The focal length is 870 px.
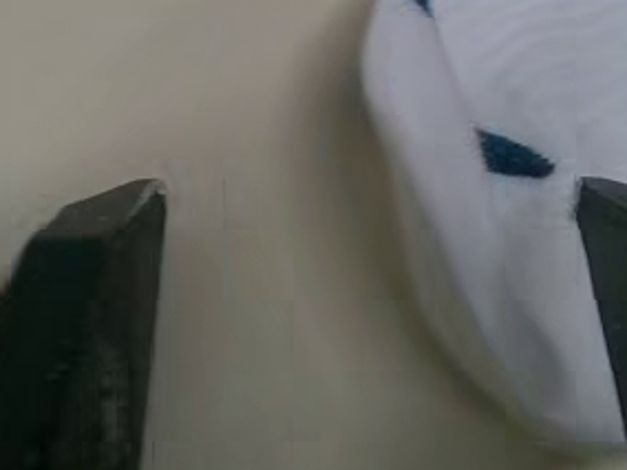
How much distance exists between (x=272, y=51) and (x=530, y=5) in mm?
42

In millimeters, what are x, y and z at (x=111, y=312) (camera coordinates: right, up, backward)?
(-16, -6, -72)

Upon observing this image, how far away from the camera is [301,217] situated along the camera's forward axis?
4.74 inches

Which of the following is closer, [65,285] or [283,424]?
[65,285]

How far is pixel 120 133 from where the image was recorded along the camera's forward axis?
0.111 m

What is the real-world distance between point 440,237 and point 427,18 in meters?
0.034

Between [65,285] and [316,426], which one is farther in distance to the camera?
[316,426]

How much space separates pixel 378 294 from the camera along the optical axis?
0.395ft

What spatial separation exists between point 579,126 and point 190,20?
5.8 cm

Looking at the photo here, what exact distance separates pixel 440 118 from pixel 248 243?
30mm

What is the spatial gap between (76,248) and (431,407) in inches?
2.24

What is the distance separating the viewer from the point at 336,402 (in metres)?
0.108

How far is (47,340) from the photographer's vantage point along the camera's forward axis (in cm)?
6.5

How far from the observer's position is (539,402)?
105 mm

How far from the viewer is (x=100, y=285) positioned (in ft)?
0.230

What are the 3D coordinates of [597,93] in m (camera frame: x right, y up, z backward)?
(0.043, 0.021, -0.131)

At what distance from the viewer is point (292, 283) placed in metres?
0.115

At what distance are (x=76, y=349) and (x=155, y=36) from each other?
66 millimetres

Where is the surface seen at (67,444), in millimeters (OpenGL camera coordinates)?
(-17, -14, -62)

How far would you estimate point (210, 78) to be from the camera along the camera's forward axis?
121mm
